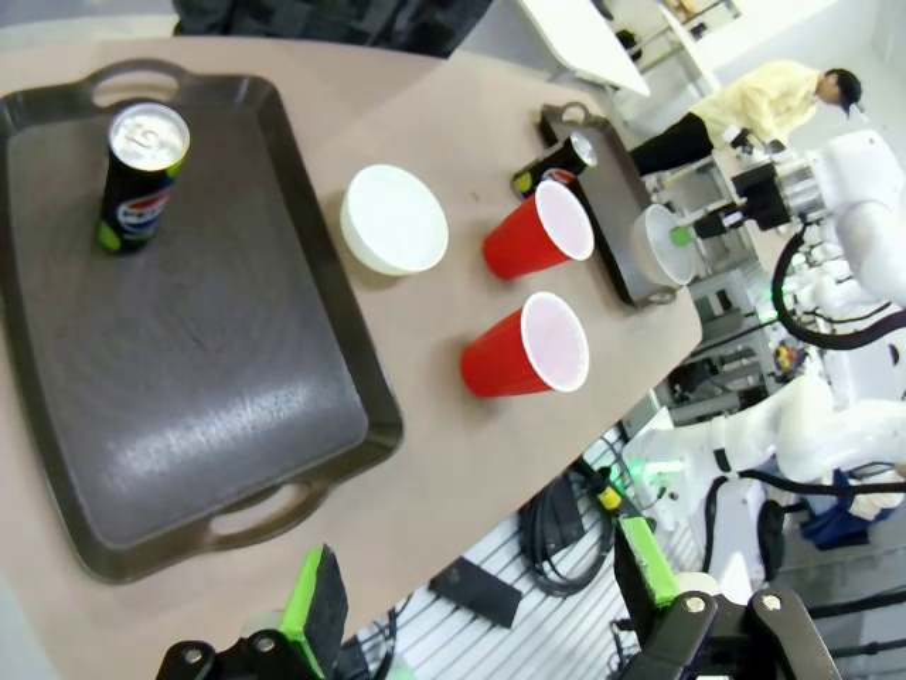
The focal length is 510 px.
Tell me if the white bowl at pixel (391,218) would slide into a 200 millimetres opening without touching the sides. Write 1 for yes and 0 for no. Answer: 1
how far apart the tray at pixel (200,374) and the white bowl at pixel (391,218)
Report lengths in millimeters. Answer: 242 millimetres
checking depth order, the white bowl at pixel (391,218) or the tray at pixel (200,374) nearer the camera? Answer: the tray
